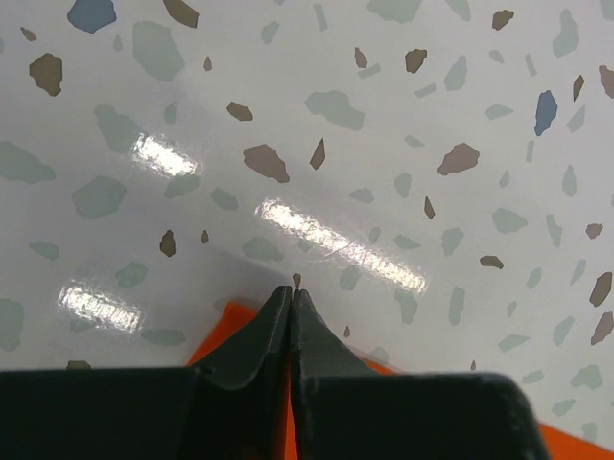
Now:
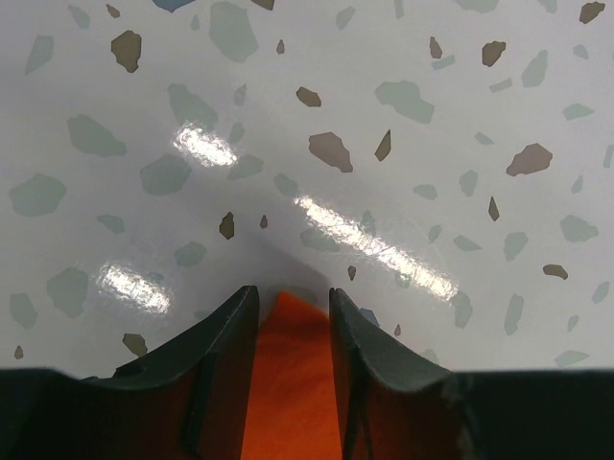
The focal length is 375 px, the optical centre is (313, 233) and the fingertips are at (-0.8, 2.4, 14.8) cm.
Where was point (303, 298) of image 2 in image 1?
[250, 308]
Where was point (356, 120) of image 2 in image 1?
[289, 131]
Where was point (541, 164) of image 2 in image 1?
[470, 162]
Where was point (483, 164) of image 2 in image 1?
[415, 165]
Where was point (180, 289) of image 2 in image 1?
[124, 311]
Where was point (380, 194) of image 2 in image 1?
[318, 201]
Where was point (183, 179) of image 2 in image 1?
[119, 200]
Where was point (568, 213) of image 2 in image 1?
[498, 206]
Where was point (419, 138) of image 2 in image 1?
[352, 145]
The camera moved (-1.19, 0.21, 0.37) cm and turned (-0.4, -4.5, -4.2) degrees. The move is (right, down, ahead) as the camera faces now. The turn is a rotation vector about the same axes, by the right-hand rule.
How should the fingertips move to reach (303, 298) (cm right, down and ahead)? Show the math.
In image 1: (250, 308)
Lens distortion: small
Corrected for the turn = (250, 308) rotated by (0.4, 4.5, 4.2) degrees = (275, 301)
Disparity in x = 275 - 303 = -28 px
Pixels from centre = 275 - 313 = -38 px
Depth = (focal length * move right - pixels from centre * move ahead) / disparity = (375 * (-1.19) - (-38) * 0.37) / (-28) = (-446.25 - (-14.06)) / (-28) = -432.19 / (-28) = 15.4 cm
Right of the camera = (x - centre x) * depth / focal length = (303 - 313) * 15.4 / 375 = -0.4 cm
Down from the camera = (y - centre y) * depth / focal length = (298 - 233) * 15.4 / 375 = 2.7 cm
Offset = (right, down, depth) - fingertips = (-0.4, 2.7, 15.4) - (-0.8, 2.4, 14.8) = (0.4, 0.3, 0.6) cm
Between the fingers? yes
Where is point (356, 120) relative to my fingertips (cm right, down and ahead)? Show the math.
In image 1: (289, 131)
Lens distortion: small
Corrected for the turn = (289, 131) rotated by (0.4, 4.5, 4.2) degrees = (326, 128)
Disparity in x = 326 - 356 = -30 px
Pixels from centre = 326 - 313 = 13 px
Depth = (focal length * move right - pixels from centre * move ahead) / disparity = (375 * (-1.19) - 13 * 0.37) / (-30) = (-446.25 - 4.81) / (-30) = -451.06 / (-30) = 15.0 cm
Right of the camera = (x - centre x) * depth / focal length = (356 - 313) * 15.0 / 375 = 1.7 cm
Down from the camera = (y - centre y) * depth / focal length = (120 - 233) * 15.0 / 375 = -4.5 cm
Offset = (right, down, depth) - fingertips = (1.7, -4.5, 15.0) - (-0.8, 2.4, 14.8) = (2.5, -6.9, 0.2) cm
Between the fingers? no
